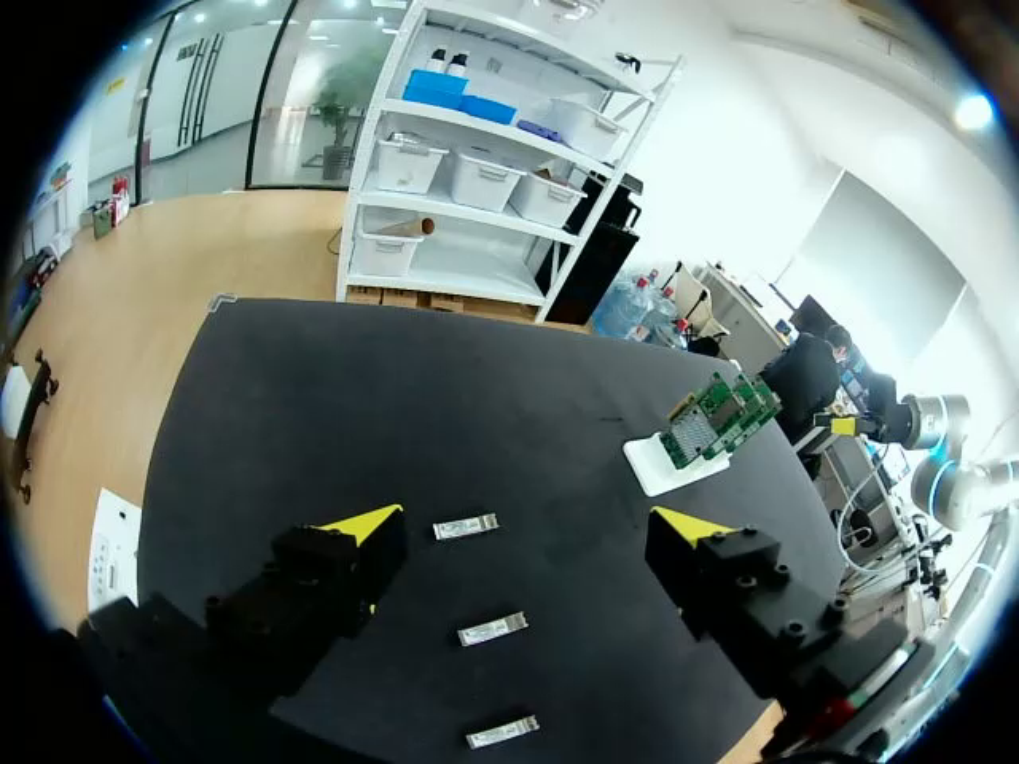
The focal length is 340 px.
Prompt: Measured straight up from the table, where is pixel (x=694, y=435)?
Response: 79 mm

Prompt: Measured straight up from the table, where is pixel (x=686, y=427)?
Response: 75 mm

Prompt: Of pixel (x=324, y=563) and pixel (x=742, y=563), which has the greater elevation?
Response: Pixel (x=742, y=563)

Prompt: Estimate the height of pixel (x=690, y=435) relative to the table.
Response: 74 mm

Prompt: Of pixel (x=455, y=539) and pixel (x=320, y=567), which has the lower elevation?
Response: Pixel (x=455, y=539)

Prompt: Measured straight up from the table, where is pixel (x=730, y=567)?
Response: 226 mm

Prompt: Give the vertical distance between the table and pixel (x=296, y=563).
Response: 183 mm

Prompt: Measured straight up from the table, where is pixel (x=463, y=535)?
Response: 0 mm

